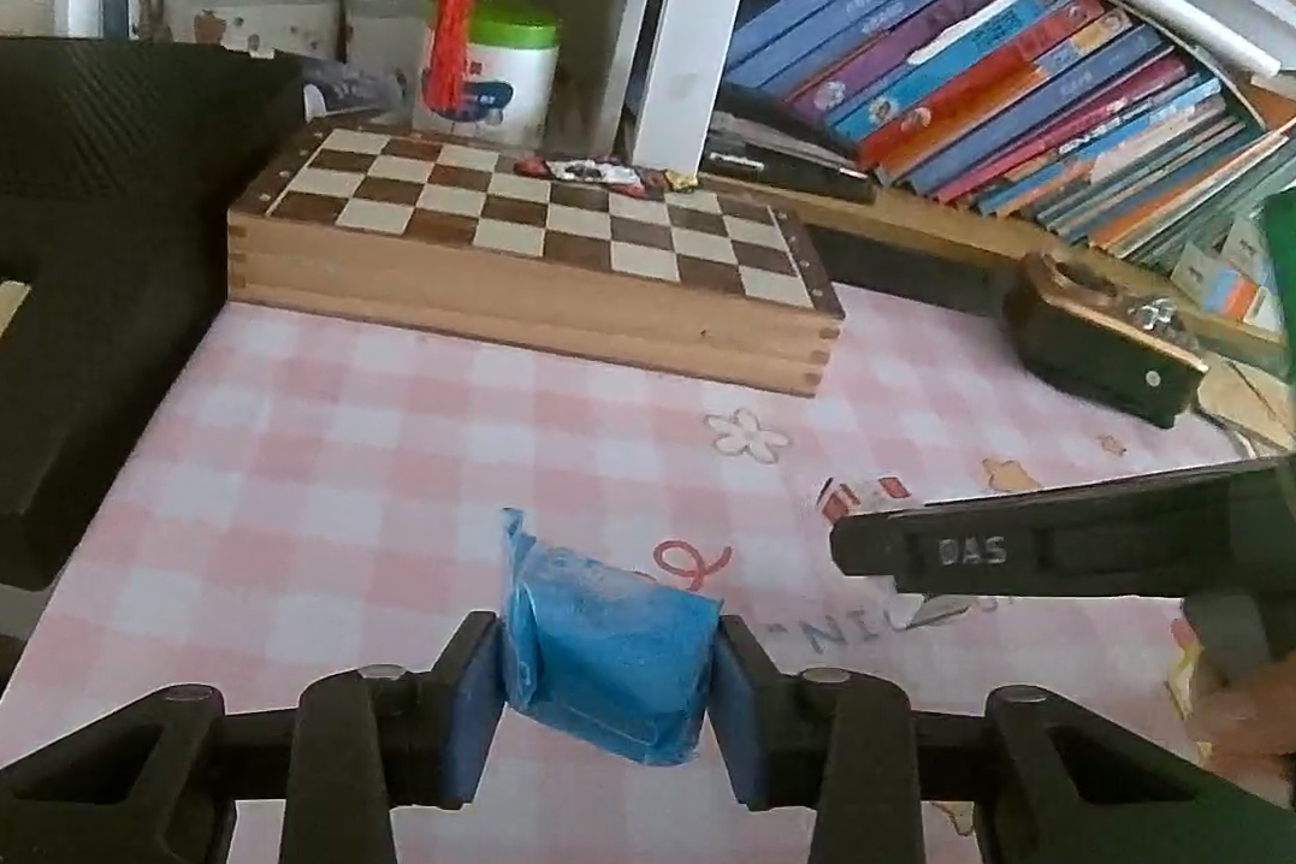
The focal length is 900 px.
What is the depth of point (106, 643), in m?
0.234
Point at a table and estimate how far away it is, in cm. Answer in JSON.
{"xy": [343, 442], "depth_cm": 33.1}
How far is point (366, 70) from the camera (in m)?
0.618
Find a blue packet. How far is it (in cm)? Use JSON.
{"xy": [604, 661], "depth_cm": 13.0}
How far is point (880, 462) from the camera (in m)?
0.394
